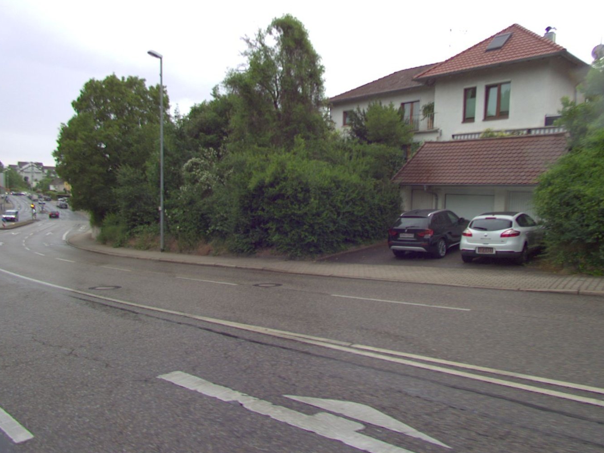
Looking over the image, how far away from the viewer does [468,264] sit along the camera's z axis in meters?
13.6

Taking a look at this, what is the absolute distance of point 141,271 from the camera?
580 inches

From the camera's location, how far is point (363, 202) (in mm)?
18126

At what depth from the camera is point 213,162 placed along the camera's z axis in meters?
23.8

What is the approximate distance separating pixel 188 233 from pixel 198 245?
98 centimetres

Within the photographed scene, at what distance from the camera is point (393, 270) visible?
13.4 meters

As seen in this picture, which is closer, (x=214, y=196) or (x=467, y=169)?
(x=467, y=169)

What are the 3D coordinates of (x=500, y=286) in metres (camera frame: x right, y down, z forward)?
(4.54, 1.33, 10.45)

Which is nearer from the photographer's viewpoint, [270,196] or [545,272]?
[545,272]

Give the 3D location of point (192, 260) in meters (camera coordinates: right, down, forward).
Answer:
(-4.64, 1.40, 18.85)

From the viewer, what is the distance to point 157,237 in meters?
25.8

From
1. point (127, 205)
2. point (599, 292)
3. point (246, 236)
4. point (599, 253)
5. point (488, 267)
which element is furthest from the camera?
point (127, 205)

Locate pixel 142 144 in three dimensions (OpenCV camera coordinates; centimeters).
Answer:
(-1153, -577, 3204)

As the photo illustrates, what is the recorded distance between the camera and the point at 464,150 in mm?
18347

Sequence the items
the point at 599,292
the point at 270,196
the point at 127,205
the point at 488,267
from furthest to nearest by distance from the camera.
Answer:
the point at 127,205 > the point at 270,196 > the point at 488,267 > the point at 599,292

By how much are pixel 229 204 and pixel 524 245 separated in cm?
1231

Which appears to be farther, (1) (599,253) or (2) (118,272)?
(2) (118,272)

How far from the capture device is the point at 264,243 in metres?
19.0

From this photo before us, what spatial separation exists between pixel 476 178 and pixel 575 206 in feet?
20.0

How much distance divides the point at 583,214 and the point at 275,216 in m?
10.2

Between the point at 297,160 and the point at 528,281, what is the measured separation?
903 cm

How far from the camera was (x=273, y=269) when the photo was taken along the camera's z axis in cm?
1515

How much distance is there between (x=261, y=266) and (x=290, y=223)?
7.42 ft
